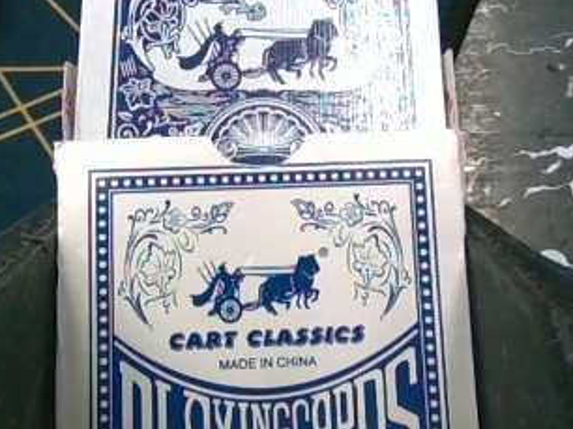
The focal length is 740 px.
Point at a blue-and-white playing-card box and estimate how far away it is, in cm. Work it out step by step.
Position in the image: (266, 403)
Endpoints: (59, 349), (471, 347)
Apparent size = sqrt((471 - 59)^2 + (349 - 347)^2) = 412 px
Physical size: about 6.3 cm
Depth = focal length * physical size / apparent size = 740 * 6.3 / 412 = 11.3 cm
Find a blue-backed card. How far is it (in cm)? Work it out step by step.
Position in the image: (255, 40)
Endpoints: (80, 43), (438, 49)
Apparent size = sqrt((438 - 80)^2 + (49 - 43)^2) = 358 px
Physical size: about 6.4 cm
Depth = focal length * physical size / apparent size = 740 * 6.4 / 358 = 13.2 cm
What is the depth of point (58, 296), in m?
0.114
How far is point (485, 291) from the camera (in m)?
0.111
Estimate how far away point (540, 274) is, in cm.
10.0
